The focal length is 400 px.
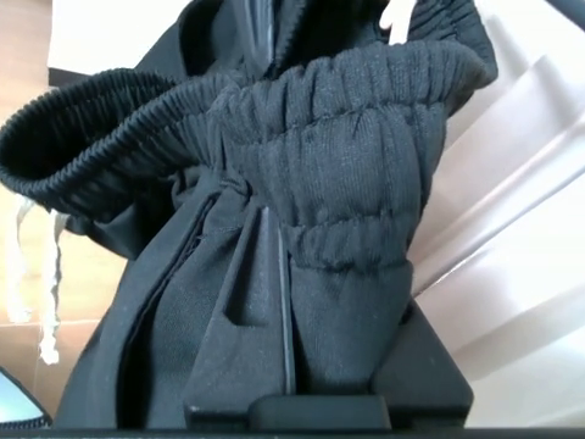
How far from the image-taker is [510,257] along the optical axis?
2.544 feet

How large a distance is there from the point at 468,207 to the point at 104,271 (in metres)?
1.126

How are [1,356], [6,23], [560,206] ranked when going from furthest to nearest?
[6,23] → [1,356] → [560,206]

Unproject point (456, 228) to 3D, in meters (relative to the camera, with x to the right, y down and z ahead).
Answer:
(0.364, 0.021, 0.894)

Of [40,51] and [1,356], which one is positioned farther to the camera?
[40,51]

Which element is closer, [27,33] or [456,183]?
[456,183]

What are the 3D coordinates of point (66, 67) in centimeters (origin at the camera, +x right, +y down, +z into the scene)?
(-89.9, -60.4, 151.3)

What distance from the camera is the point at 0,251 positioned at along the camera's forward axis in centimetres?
103.9

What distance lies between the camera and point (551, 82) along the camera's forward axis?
2.334 ft

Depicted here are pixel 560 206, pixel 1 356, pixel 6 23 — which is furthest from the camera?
pixel 6 23

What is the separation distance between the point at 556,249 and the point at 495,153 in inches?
8.71

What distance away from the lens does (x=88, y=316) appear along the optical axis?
1.196 meters

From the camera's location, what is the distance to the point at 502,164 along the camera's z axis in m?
0.805

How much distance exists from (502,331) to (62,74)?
5.464ft

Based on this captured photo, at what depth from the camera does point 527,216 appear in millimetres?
748

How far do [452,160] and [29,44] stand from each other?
1576 mm

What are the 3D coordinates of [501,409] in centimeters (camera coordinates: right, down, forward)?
(40.9, 37.2, 78.4)

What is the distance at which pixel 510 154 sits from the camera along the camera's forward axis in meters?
0.789

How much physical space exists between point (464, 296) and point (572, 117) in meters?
0.397

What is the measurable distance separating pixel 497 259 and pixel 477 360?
0.716 ft

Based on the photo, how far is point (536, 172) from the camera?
2.430ft

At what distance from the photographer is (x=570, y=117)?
687 mm
